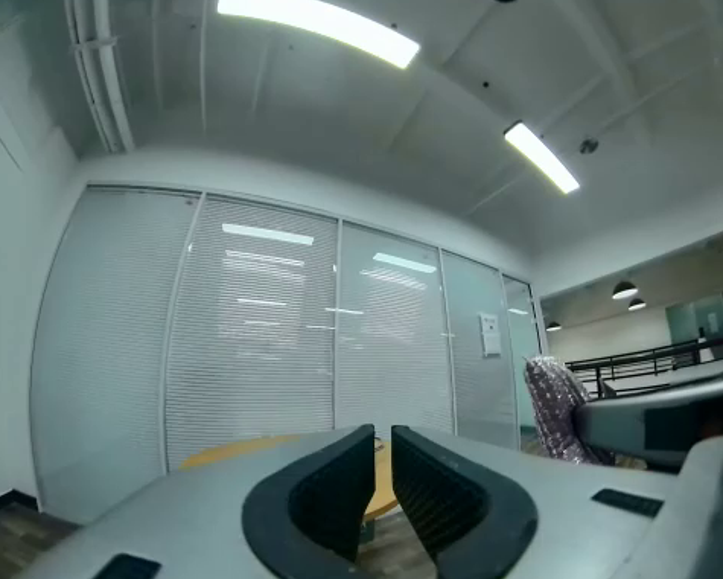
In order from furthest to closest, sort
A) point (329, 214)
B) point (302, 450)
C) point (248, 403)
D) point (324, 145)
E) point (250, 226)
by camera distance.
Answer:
point (324, 145), point (329, 214), point (250, 226), point (248, 403), point (302, 450)

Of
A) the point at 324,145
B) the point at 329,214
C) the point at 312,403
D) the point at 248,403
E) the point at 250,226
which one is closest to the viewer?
the point at 248,403

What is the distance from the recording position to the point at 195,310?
123.2cm

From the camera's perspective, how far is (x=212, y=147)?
159.6 centimetres

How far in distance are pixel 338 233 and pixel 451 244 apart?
50.73 inches

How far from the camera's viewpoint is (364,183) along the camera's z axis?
213.2 cm

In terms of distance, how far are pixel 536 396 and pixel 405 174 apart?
9.048ft

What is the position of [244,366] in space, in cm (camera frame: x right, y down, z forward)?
(-70.8, 44.6, 124.7)

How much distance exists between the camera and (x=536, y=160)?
5.361ft

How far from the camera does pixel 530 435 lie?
84.40 inches

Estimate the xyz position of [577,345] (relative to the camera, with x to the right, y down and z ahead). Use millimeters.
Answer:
(5258, 1215, 4157)

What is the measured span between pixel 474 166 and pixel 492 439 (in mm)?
3177

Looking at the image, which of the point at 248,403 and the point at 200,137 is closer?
the point at 248,403

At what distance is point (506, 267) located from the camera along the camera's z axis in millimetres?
2822

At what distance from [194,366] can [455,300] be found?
220.0cm

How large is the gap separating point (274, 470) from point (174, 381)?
1.504 metres

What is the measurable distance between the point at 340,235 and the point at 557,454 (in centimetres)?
185.6

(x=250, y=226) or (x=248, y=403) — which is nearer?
(x=248, y=403)

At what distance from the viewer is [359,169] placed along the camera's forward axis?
217.3 cm

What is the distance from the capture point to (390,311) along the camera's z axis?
1.806 m

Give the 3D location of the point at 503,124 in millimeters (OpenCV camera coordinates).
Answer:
(1481, -1837, 1990)

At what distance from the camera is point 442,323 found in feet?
6.552

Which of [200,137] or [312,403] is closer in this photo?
[312,403]
